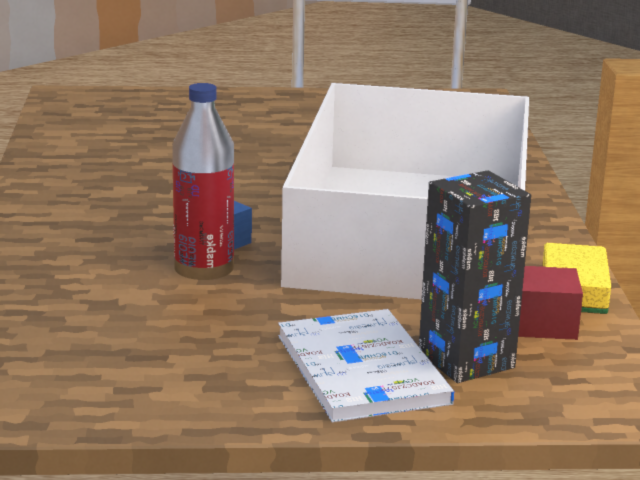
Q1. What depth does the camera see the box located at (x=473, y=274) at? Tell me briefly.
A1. Roughly 4.4 ft from the viewpoint.

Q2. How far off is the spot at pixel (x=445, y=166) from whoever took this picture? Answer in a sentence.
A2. That's 6.2 ft.

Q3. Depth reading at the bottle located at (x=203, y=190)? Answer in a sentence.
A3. That's 5.1 ft.

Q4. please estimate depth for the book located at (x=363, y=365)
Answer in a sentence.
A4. The depth is 4.6 ft.

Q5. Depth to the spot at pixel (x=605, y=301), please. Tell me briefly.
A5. About 5.1 ft.

